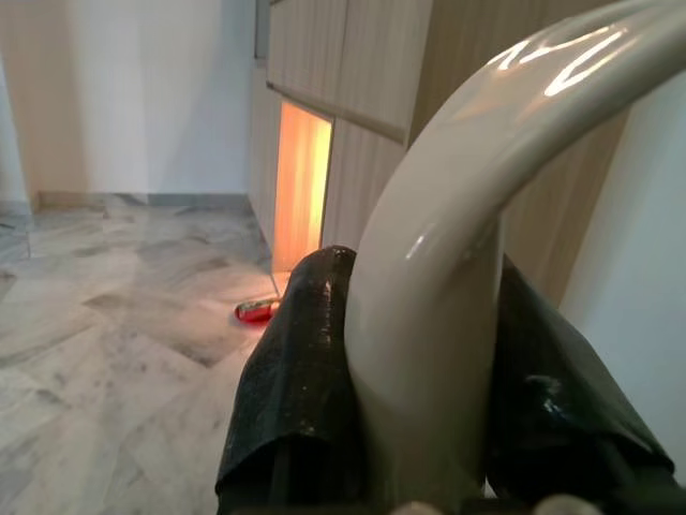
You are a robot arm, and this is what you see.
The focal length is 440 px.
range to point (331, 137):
102.4cm
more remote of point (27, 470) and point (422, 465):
point (27, 470)
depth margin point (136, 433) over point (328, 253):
92.0cm
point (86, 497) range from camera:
85.2cm
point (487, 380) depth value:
6.0cm
